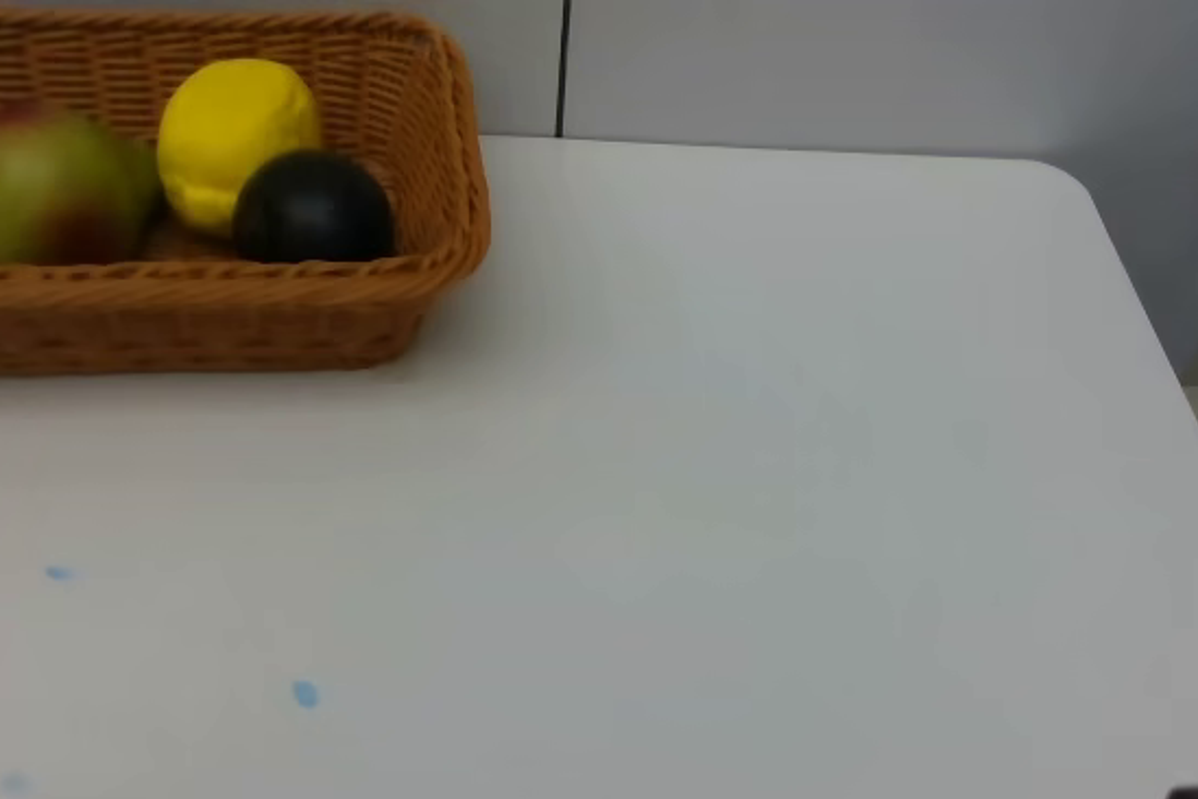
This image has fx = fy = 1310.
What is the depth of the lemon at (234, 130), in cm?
55.1
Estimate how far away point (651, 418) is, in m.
0.550
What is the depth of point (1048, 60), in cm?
65.9
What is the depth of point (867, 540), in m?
0.512
